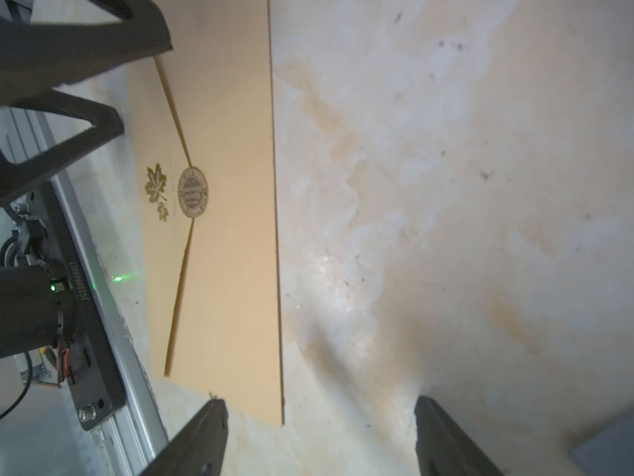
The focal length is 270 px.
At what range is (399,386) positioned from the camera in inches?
3.73

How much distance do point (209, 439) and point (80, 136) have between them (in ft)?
0.55

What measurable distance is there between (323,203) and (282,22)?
7.1cm

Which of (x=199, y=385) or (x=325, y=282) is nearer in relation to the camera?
(x=325, y=282)

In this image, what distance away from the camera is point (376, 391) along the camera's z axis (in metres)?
0.10

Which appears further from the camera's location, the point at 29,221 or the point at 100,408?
the point at 29,221

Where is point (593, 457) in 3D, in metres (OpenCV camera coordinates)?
(0.076, 0.056, 0.068)

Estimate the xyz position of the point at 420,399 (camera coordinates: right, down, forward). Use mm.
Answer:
(35, 52, 88)

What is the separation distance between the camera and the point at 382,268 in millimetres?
97

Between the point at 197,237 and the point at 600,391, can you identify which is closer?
the point at 600,391

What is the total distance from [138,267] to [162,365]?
0.06 metres

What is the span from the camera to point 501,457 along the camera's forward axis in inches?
3.12

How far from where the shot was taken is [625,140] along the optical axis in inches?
2.55

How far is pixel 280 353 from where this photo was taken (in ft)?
0.40

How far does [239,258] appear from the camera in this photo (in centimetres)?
13.2

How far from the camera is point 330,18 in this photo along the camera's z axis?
103 mm

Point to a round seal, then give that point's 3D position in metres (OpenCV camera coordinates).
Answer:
(192, 192), at (-0.067, -0.023, 0.147)

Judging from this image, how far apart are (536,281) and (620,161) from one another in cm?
3.3
